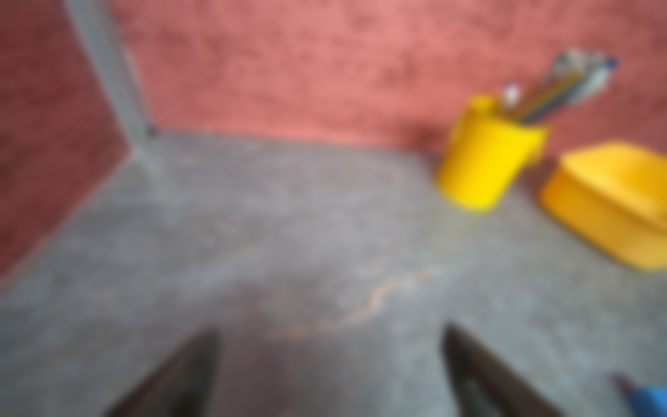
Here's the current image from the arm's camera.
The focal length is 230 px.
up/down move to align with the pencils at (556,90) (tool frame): up: 80 mm
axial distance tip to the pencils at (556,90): 187 mm
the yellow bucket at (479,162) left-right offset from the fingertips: right: 192 mm
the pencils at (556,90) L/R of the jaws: right
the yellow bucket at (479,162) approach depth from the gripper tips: 231 mm
